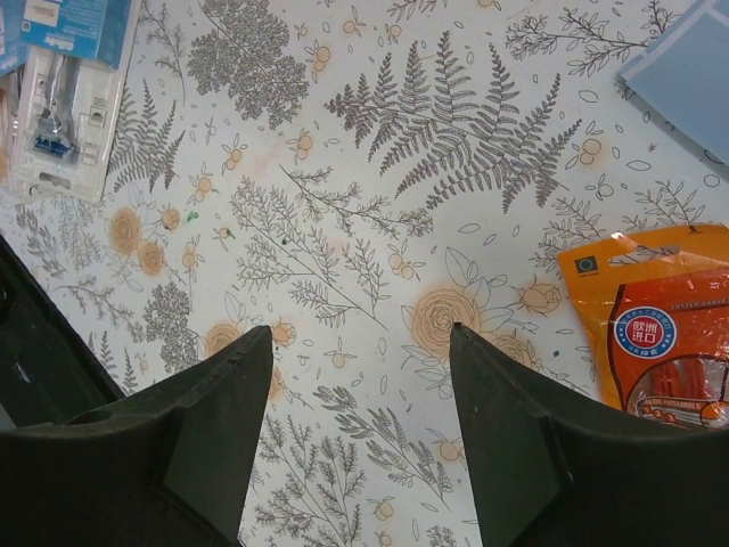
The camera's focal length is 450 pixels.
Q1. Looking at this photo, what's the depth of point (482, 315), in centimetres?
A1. 25.9 cm

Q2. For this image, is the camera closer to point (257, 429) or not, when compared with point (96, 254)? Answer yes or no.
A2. yes

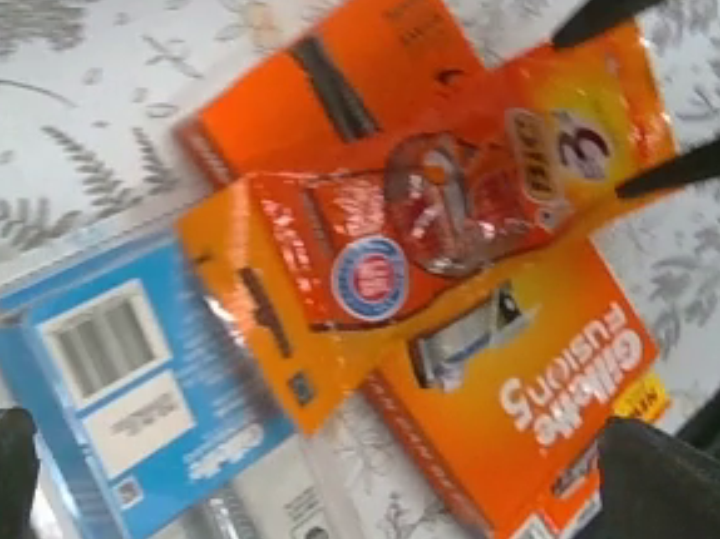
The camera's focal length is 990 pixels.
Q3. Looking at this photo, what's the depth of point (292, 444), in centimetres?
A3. 32.7 cm

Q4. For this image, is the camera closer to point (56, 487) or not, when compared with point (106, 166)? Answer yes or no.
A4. yes

